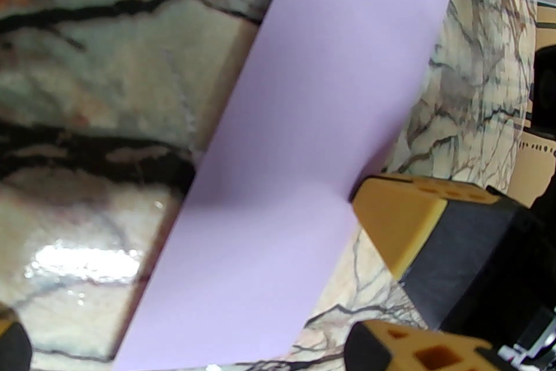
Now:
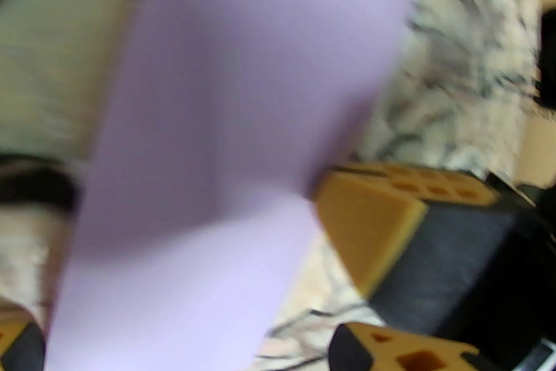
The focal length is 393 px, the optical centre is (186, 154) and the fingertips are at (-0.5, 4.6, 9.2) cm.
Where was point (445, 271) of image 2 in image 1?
[461, 256]
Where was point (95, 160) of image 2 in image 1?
[209, 151]
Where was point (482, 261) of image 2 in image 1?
[489, 248]
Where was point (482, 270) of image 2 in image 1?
[490, 256]
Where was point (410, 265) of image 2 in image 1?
[433, 251]
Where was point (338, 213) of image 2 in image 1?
[377, 211]
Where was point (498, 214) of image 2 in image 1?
[502, 210]
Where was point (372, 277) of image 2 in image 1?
[403, 261]
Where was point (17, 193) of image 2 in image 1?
[149, 175]
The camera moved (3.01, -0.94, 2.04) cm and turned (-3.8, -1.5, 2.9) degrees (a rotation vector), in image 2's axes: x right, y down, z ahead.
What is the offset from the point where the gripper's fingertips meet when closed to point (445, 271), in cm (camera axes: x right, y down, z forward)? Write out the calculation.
In image 1: (461, 256)
Lens distortion: small
With the camera's turn undone = (461, 256) rotated by (3.8, 1.5, -2.9) degrees = (477, 216)
Parallax in y = 216 - 271 = -55 px
Pixels from centre = 216 - 154 = 62 px
Depth = (focal length * move down - pixels from centre * move ahead) / parallax = (393 * (-0.94) - 62 * 2.04) / (-55) = (-369.42 - 126.48) / (-55) = -495.9 / (-55) = 9.0 cm
Right of the camera ≈ 7.5 cm
Down from the camera ≈ 3.4 cm
From the fingertips = (right, down, depth) - fingertips = (7.5, 3.4, 9.0) - (-0.5, 4.6, 9.2) = (8.0, -1.2, -0.2) cm
Between the fingers? no
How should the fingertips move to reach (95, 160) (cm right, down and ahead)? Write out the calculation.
In image 1: (209, 151)
Lens distortion: small
With the camera's turn undone = (209, 151) rotated by (3.8, 1.5, -2.9) degrees = (219, 123)
Parallax in x = 219 - 95 = 124 px
Pixels from centre = 219 - 186 = 33 px
Depth = (focal length * move right - pixels from centre * move ahead) / parallax = (393 * 3.01 - 33 * 2.04) / 124 = (1182.93 - 67.32) / 124 = 1115.61 / 124 = 9.0 cm
Right of the camera = (x - centre x) * depth / focal length = (95 - 186) * 9.0 / 393 = -2.1 cm
Down from the camera = (y - centre y) * depth / focal length = (160 - 154) * 9.0 / 393 = 0.1 cm
From the fingertips = (right, down, depth) - fingertips = (-2.1, 0.1, 9.0) - (-0.5, 4.6, 9.2) = (-1.6, -4.5, -0.2) cm
Between the fingers? no
